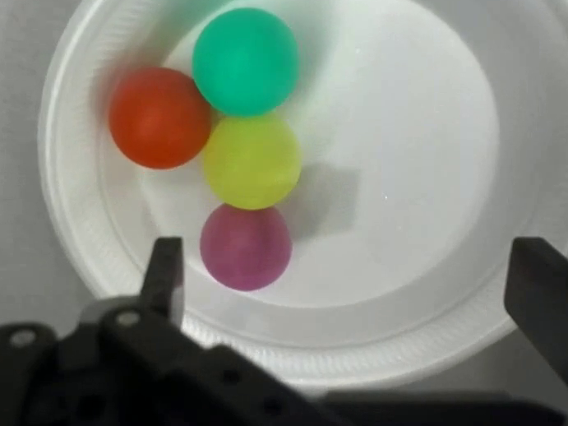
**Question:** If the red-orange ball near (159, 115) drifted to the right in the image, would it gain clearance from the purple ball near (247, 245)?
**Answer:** No.

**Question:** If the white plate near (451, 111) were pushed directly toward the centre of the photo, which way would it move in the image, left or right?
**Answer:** Left.

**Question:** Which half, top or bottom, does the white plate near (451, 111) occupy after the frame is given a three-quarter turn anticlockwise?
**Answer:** Bottom.

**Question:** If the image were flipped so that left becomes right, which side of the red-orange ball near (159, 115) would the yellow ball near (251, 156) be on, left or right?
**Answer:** Left.

